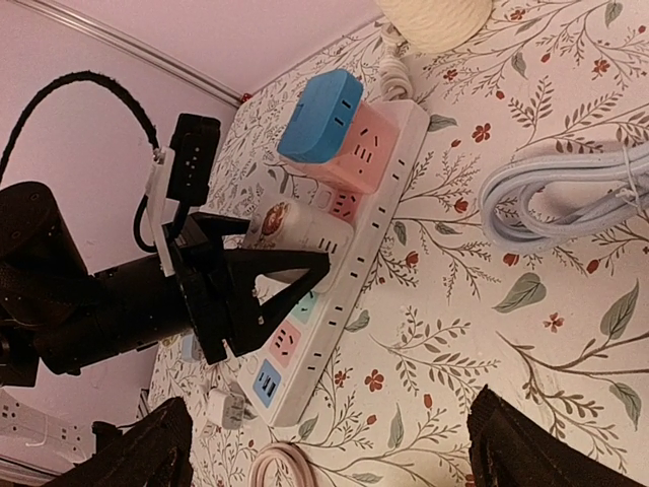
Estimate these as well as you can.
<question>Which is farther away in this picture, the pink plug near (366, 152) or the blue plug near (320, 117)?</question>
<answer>It's the pink plug.</answer>
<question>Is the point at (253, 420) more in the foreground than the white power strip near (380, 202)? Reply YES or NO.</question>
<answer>NO</answer>
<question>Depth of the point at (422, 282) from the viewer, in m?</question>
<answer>Depth: 0.235 m.</answer>
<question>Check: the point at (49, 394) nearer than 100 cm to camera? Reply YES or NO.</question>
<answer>YES</answer>
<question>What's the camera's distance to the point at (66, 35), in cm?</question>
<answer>Roughly 52.5 cm.</answer>
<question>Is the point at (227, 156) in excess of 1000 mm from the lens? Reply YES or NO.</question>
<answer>NO</answer>
